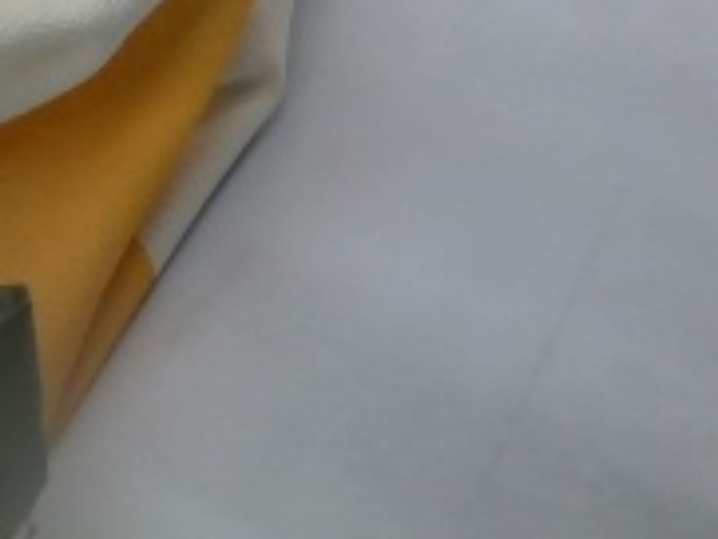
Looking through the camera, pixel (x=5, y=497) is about 8.7 centimeters away.
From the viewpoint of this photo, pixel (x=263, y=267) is 16.6 centimeters away.
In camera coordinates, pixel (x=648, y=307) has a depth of 15.0 centimeters.
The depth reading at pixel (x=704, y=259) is 15.3 centimeters.
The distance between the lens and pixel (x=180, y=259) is 16.9 centimeters.
